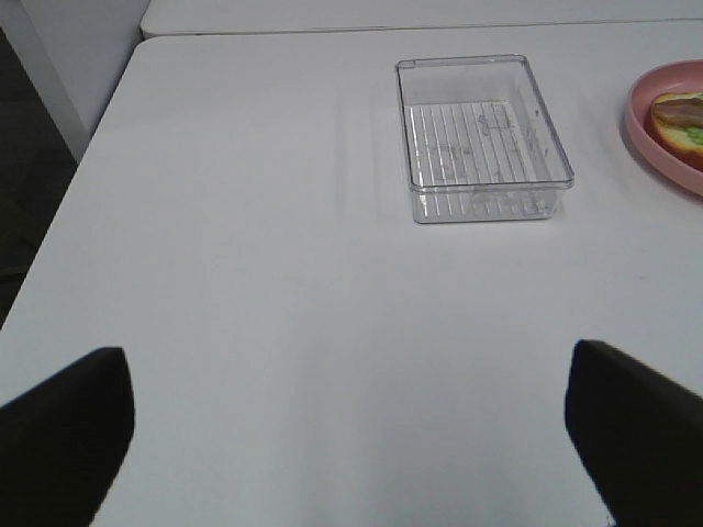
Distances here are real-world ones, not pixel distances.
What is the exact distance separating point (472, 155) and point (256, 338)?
0.280m

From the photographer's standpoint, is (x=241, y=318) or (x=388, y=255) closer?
(x=241, y=318)

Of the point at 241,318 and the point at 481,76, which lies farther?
the point at 481,76

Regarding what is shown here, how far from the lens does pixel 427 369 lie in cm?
38.8

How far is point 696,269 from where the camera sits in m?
0.439

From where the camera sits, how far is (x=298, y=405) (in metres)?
0.375

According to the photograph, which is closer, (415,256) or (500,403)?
(500,403)

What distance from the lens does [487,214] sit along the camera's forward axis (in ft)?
1.557

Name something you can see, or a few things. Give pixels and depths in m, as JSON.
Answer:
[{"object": "tray", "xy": [483, 137], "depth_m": 0.555}]

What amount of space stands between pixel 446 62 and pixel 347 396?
35.8cm

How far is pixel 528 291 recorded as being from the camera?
1.412 feet

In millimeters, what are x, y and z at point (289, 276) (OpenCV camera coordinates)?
(-49, 30, 447)

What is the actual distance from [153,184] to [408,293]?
271 millimetres

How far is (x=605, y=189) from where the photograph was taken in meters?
0.501

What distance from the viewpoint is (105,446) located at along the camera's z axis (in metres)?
0.108

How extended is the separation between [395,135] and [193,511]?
0.384 metres

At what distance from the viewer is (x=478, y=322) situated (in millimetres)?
413

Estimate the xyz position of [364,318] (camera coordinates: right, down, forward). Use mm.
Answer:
(12, 62, 418)
